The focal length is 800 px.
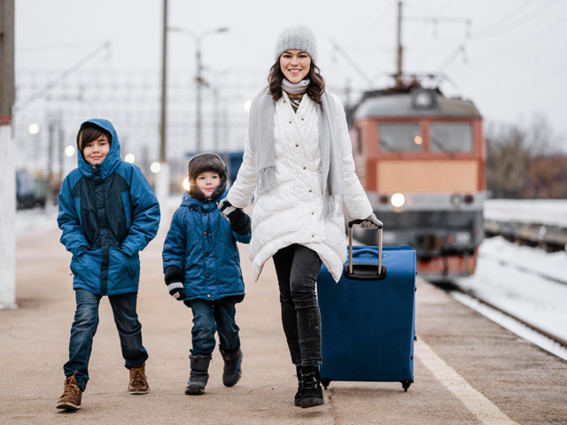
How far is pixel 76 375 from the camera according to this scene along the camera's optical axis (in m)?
4.33

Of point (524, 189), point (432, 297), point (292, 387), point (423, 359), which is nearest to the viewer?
point (292, 387)

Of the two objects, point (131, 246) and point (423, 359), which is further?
point (423, 359)

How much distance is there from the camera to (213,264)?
471cm

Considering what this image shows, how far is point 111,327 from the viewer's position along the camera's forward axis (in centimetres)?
727

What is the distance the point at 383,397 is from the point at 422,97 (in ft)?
29.8

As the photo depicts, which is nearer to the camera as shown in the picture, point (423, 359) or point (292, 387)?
point (292, 387)

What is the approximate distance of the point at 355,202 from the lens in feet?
14.7

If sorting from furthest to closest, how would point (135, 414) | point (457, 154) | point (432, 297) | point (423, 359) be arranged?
point (457, 154) > point (432, 297) > point (423, 359) > point (135, 414)

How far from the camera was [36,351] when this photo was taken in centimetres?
605

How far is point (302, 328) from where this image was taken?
4235mm

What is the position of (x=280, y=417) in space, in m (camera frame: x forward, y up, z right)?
(4.07, -1.04, -0.02)

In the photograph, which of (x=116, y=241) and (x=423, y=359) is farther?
(x=423, y=359)

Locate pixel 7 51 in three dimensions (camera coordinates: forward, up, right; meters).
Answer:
(8.31, 1.67, -2.87)

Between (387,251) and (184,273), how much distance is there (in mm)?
1205

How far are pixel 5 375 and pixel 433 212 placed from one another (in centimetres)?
829

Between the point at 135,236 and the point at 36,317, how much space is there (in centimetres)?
365

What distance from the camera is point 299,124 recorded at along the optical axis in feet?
14.1

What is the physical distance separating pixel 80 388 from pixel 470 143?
31.9 ft

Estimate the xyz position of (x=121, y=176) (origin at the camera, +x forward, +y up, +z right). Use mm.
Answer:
(4574, 205, -924)

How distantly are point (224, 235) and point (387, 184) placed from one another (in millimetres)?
8164

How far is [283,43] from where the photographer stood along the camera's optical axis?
4.35 m

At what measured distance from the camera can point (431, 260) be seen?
40.2 feet
